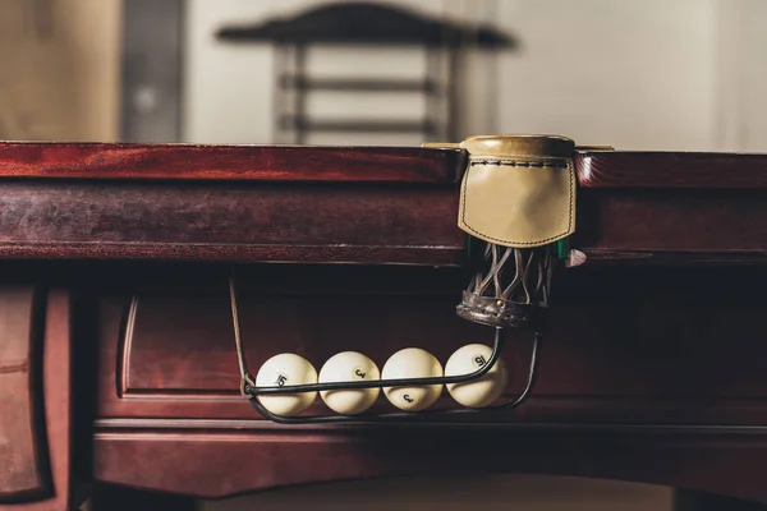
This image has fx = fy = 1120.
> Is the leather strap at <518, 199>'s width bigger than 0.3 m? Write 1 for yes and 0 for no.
0
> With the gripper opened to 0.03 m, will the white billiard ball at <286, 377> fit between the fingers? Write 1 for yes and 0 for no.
0
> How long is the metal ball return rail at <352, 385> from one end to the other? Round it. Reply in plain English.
The estimate for the length of the metal ball return rail at <352, 385> is 0.3 m.
